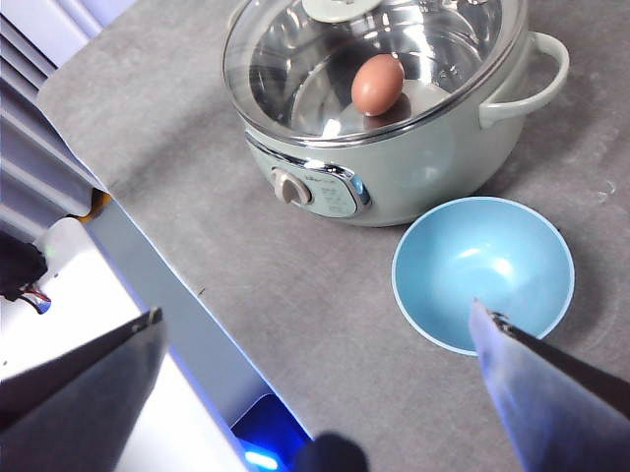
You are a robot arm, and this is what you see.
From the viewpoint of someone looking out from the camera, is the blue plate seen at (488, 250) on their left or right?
right
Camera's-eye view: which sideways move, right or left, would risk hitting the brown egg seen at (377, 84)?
right
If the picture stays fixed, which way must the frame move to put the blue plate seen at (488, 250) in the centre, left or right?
right
